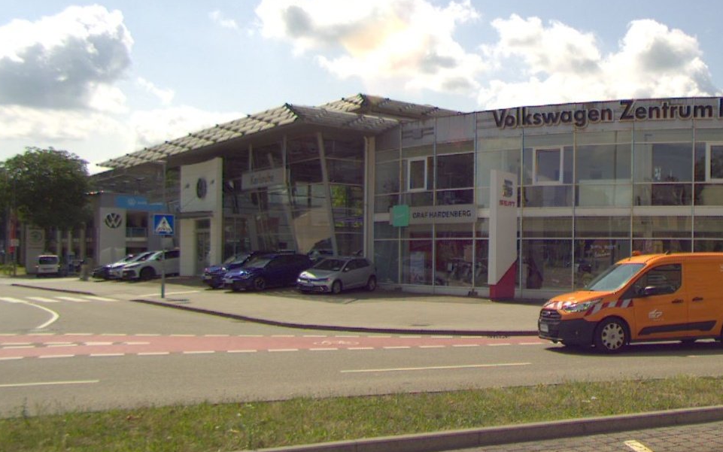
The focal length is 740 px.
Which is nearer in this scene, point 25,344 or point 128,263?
point 25,344

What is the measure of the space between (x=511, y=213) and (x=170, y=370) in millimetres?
19275

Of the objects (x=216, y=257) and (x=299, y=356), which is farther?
(x=216, y=257)

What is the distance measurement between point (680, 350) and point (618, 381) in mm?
4990

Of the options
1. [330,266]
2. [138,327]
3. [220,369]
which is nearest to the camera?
[220,369]

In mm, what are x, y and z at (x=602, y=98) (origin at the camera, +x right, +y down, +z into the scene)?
(9006, -4632, 26927)

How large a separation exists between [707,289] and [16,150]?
68.9 m

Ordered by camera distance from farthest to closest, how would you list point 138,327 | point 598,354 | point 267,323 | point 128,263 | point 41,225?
point 41,225 > point 128,263 > point 267,323 > point 138,327 > point 598,354

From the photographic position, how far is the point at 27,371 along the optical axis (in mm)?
10703

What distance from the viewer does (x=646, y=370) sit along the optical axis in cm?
969

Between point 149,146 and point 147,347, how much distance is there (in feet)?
112

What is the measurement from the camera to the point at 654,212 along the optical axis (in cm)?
2657

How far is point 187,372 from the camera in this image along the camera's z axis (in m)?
10.3

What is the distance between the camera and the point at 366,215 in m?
35.5

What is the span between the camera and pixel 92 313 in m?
21.5

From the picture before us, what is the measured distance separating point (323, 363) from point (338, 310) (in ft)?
33.9

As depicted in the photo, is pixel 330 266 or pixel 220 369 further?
pixel 330 266

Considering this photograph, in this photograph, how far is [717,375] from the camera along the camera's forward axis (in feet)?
27.1

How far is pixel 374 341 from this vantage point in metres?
14.5

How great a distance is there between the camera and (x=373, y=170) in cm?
3545

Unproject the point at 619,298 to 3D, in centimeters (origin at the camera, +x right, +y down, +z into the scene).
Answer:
(459, 125, 1268)

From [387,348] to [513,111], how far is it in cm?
1794

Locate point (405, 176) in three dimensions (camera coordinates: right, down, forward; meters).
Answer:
(1.99, -2.12, 33.03)
